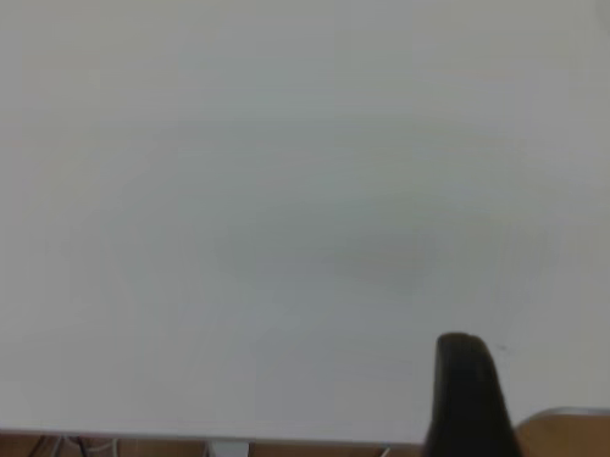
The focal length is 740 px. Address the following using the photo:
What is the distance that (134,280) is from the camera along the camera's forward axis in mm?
489

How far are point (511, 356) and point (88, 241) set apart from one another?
282mm

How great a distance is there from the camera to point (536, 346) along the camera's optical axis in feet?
1.497

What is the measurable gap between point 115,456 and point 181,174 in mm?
656

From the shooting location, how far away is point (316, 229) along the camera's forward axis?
49.8cm

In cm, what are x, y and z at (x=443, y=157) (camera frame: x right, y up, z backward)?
(9.7, 5.0, -51.7)

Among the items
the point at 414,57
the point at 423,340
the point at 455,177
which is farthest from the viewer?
the point at 414,57

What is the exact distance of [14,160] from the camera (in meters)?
0.533

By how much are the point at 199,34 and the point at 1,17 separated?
15.3 centimetres

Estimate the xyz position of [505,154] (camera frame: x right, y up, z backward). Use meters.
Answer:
(0.140, 0.052, -0.516)

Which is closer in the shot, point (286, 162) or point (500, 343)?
point (500, 343)

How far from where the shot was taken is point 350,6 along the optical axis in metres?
0.579

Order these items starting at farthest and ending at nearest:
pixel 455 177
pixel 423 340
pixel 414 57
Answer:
pixel 414 57
pixel 455 177
pixel 423 340

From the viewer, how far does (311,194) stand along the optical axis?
1.673 feet

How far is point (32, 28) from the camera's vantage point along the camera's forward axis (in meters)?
0.583

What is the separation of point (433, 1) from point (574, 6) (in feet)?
0.354

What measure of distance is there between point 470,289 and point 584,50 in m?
0.215

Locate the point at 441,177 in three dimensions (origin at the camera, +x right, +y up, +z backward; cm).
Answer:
(9.4, 3.5, -51.1)

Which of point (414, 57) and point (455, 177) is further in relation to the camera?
point (414, 57)

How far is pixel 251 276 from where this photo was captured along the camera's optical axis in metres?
0.486

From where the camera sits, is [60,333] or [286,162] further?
[286,162]

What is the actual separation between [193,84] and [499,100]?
22.4 centimetres

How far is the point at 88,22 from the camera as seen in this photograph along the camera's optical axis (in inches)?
22.96
